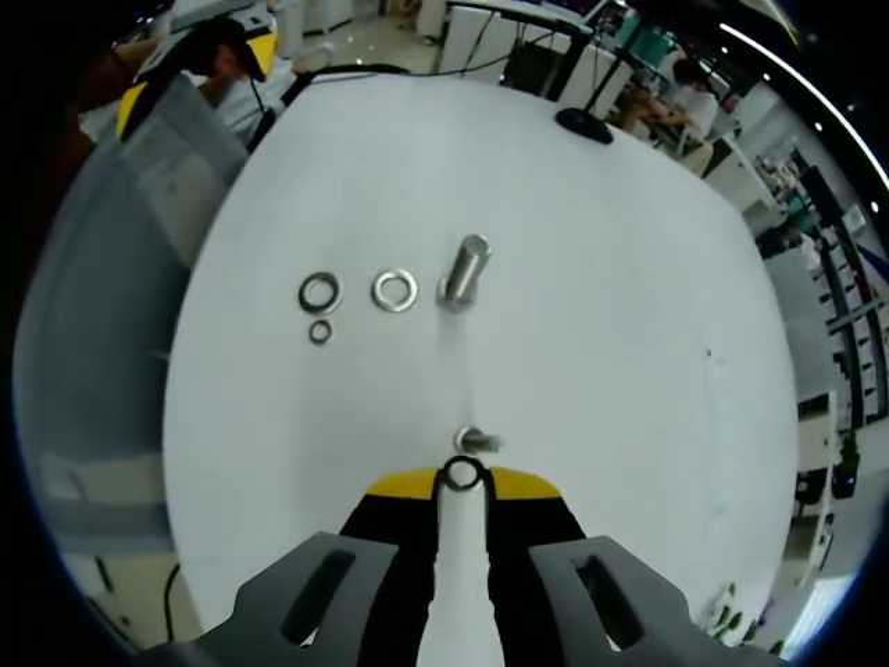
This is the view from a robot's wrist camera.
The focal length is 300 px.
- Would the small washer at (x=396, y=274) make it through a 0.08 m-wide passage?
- yes
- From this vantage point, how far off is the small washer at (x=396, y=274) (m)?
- Approximately 0.221 m.
